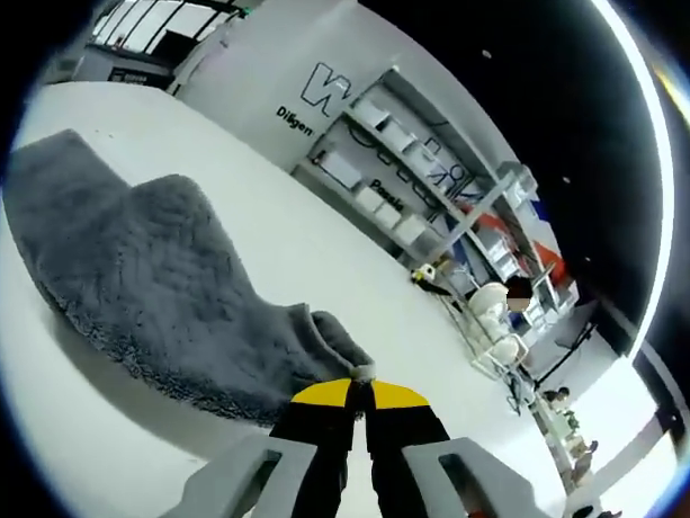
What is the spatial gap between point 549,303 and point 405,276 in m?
4.10

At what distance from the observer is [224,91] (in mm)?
1760

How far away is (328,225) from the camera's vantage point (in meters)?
0.67

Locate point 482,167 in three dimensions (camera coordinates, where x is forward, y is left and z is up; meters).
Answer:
(1.949, -1.343, 0.931)

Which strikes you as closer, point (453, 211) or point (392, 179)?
point (453, 211)

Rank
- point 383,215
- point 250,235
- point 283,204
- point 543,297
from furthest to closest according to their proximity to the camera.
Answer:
point 543,297, point 383,215, point 283,204, point 250,235

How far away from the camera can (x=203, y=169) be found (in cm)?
38.4

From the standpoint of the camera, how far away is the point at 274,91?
1912 millimetres

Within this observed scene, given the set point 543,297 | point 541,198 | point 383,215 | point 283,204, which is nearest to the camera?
point 283,204

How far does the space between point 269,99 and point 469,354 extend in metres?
2.63

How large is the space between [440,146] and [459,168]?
35.3 cm

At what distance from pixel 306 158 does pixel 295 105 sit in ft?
2.54

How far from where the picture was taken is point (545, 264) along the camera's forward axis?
3119 mm

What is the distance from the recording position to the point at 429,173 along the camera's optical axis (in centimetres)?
245.1

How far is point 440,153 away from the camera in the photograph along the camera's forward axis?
2.35m

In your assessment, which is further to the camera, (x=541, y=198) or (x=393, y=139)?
(x=541, y=198)

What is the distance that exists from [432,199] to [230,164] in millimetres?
2469

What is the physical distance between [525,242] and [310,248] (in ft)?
10.00

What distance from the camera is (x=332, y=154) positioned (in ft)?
6.60

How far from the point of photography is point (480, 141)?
2293 mm

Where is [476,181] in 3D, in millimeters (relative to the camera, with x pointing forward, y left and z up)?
(2456, -1576, 956)

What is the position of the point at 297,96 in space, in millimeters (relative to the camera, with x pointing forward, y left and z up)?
(1981, 494, 1665)
